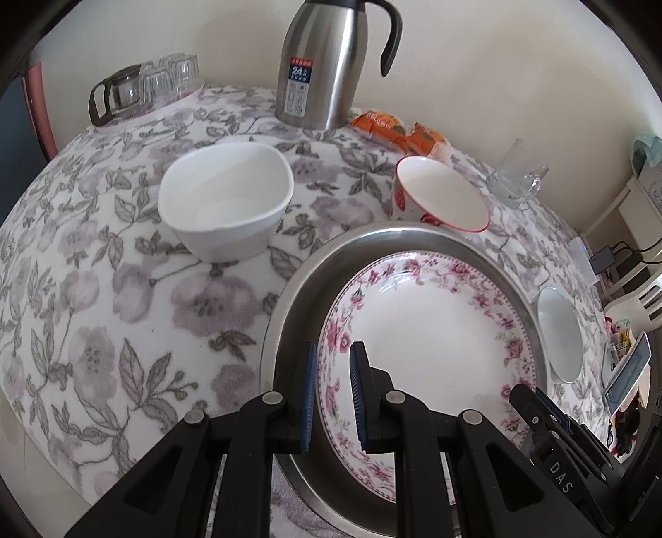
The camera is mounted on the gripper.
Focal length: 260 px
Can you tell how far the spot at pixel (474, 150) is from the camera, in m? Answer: 0.450 meters
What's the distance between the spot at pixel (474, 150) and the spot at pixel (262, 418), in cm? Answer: 62.2 centimeters
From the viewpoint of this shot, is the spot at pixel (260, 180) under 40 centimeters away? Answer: yes
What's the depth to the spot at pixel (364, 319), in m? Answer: 0.172 meters
